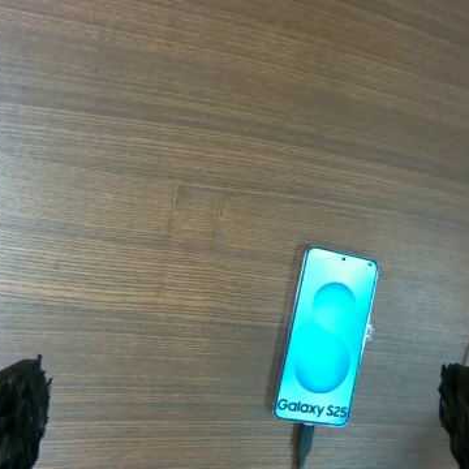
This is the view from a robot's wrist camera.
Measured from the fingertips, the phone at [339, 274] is 277 millimetres away.
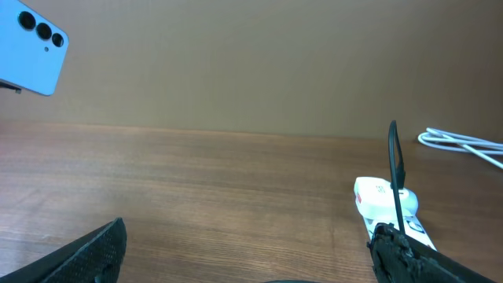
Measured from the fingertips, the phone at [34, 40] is 272 millimetres away.
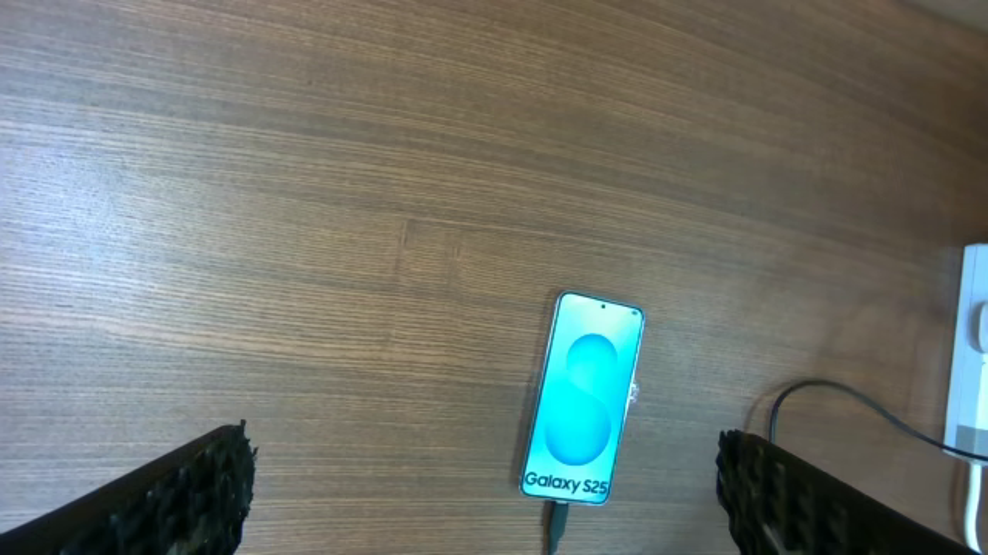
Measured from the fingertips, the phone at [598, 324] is 277 millimetres away.
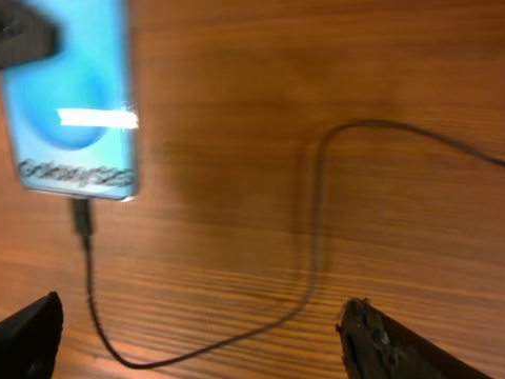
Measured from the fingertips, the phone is 116 millimetres away.
